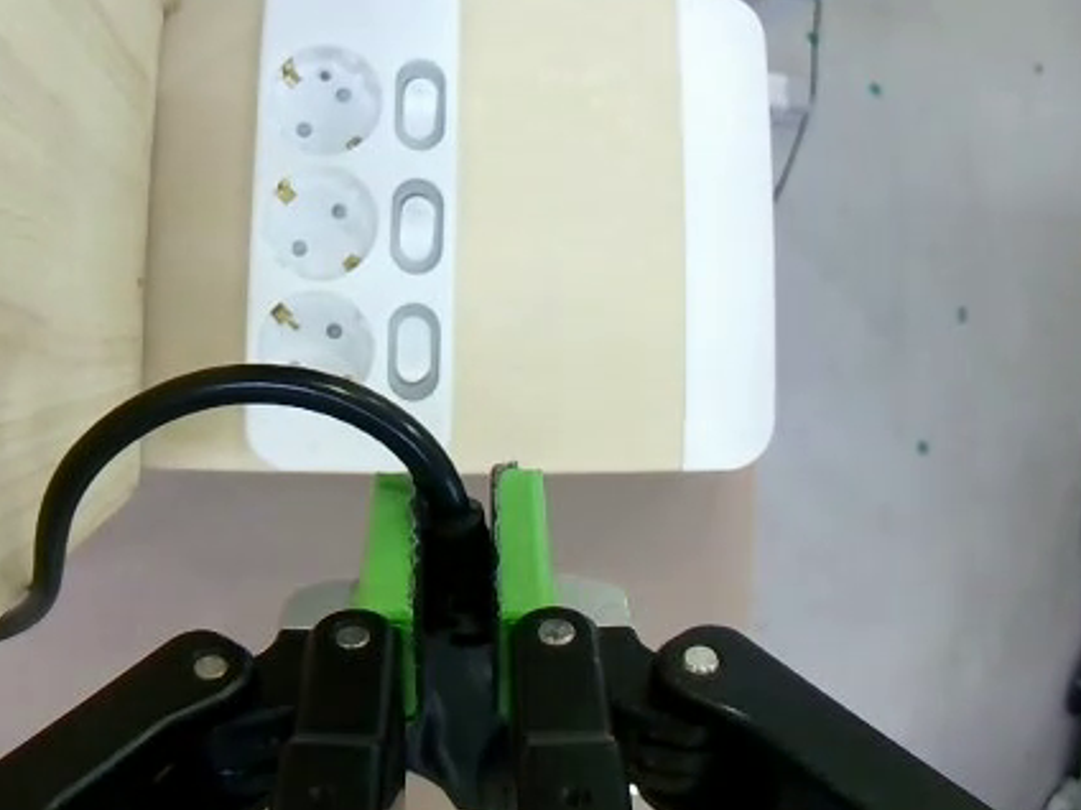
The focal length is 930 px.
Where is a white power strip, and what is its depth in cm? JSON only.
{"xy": [353, 233], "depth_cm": 30.8}
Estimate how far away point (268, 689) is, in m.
0.100
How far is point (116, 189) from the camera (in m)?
0.281
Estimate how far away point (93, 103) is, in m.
0.244
